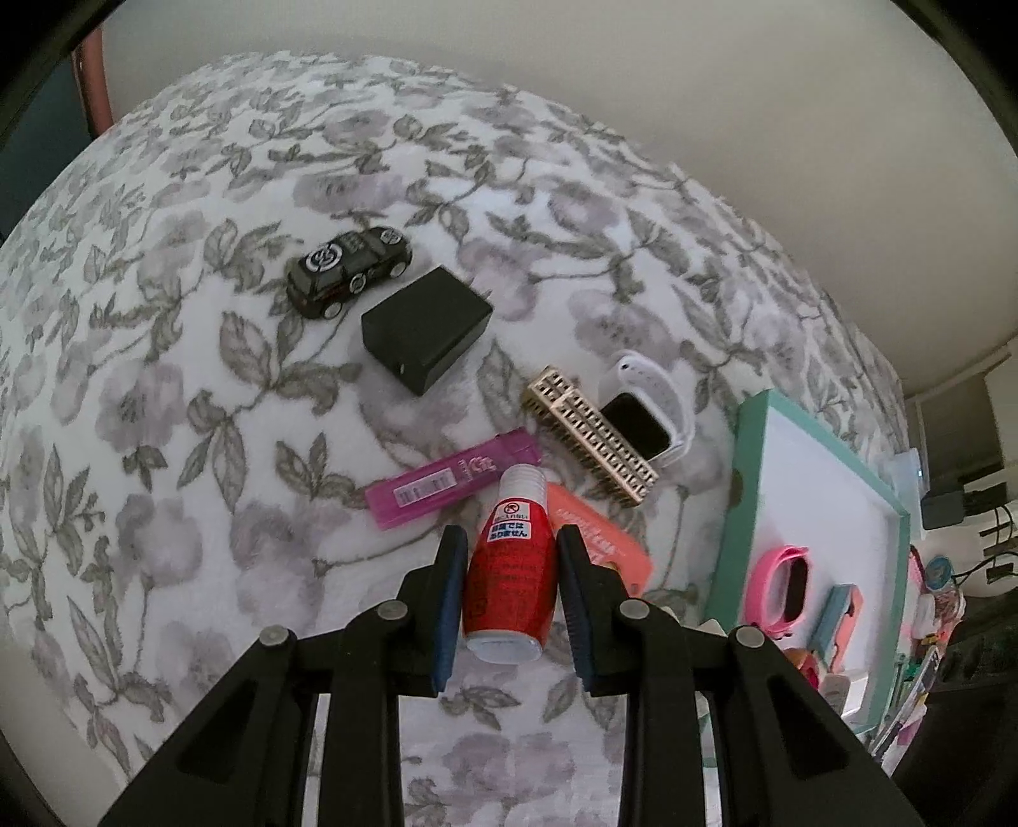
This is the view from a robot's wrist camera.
1. After spinning the image a half circle, would the black toy car lie left or right of centre?
right
2. Gust hitting the black toy car on its outward-facing side: would it move left or right in the photo?
right
